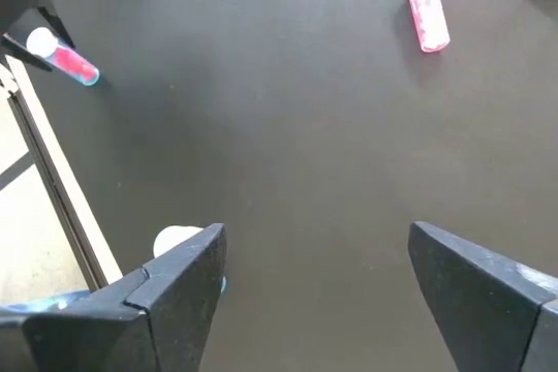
Query: Along the image's horizontal, which way should someone push the white cap at pixel (41,40) to move it toward the pink bottle at pixel (425,26), left or right?
Result: right
Query: If the photo were cut vertically halfway between the pink bottle at pixel (425,26) and the white cap at pixel (41,40), would the white cap at pixel (41,40) be on the left or right piece?
Result: left
